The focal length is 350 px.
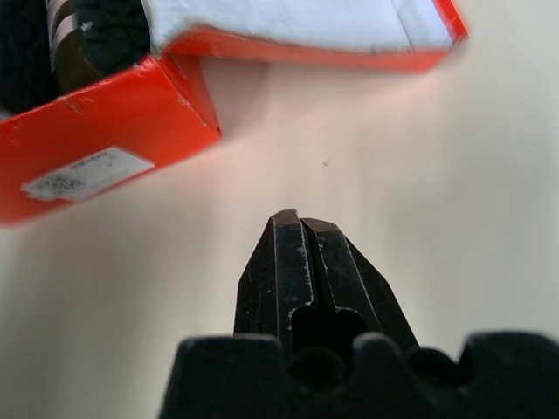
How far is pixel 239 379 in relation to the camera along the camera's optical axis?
0.051 metres

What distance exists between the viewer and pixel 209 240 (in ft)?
0.568

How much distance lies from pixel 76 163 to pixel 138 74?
60 millimetres

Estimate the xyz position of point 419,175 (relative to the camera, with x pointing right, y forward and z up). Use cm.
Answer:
(7.1, 17.1, 1.6)

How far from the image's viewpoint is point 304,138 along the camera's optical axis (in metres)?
0.180

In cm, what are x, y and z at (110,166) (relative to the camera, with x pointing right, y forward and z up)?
(-8.1, 16.8, 2.0)

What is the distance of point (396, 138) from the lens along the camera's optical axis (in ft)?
0.579

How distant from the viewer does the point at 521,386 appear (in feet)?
0.160

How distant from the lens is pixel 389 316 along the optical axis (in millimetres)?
63

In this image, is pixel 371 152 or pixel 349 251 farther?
pixel 371 152

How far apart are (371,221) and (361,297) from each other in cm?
10.8

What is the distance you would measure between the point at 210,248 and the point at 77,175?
0.073 m

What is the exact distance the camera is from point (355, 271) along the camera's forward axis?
0.230 feet

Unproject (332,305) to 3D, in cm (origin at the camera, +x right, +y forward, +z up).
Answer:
(1.0, 6.3, -1.8)

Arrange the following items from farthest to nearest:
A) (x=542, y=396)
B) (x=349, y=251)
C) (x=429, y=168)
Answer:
(x=429, y=168), (x=349, y=251), (x=542, y=396)

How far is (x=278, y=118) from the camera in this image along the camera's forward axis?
18.4 cm

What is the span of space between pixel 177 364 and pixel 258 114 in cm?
15.3

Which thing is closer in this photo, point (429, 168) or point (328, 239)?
point (328, 239)

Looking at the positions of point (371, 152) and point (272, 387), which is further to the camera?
point (371, 152)

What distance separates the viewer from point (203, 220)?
17.6 cm

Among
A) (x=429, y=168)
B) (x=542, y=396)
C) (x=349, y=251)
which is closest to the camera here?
(x=542, y=396)
